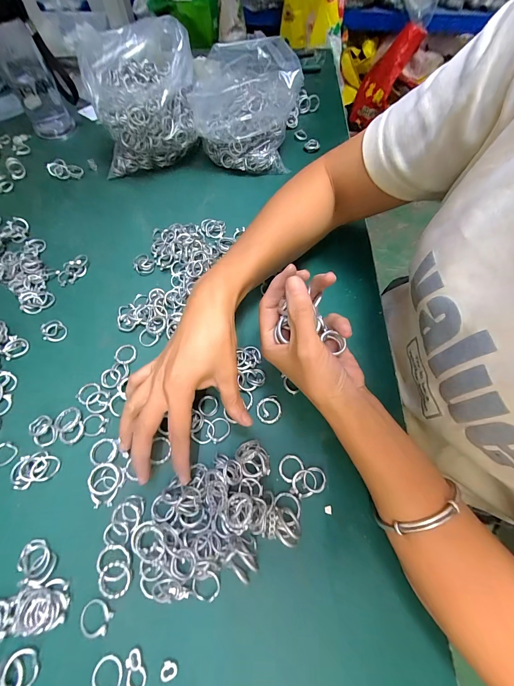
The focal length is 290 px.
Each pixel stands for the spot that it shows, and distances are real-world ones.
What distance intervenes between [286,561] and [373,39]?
204.1 centimetres

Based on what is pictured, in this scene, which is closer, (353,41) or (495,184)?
(495,184)

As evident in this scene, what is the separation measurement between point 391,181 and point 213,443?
0.937 ft

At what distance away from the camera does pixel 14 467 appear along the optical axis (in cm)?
25.6

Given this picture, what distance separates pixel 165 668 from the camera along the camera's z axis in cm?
20.0

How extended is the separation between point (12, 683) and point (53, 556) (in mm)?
70

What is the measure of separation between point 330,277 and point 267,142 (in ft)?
1.09

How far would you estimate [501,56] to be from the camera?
174 millimetres

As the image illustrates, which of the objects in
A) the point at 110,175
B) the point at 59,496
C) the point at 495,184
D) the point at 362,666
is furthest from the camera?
the point at 110,175

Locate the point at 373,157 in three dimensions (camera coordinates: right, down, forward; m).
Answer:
(0.103, -0.164, 0.253)

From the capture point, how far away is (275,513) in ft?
0.76

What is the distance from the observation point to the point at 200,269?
350 mm

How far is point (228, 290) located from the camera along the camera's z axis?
24.0 cm

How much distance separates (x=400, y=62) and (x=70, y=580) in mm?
1889

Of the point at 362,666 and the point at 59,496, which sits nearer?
the point at 362,666

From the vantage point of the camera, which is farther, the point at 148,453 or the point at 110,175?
the point at 110,175

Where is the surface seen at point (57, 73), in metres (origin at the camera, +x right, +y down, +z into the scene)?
(-0.313, -0.421, 0.449)

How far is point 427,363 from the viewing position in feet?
0.77

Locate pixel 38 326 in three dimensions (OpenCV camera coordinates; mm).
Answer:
(-248, -19, 326)

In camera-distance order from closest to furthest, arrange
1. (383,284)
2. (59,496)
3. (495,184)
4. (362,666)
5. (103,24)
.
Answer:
1. (495,184)
2. (362,666)
3. (59,496)
4. (103,24)
5. (383,284)

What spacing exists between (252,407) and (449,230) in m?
0.22

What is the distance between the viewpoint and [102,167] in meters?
0.46

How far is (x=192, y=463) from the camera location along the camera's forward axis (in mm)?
261
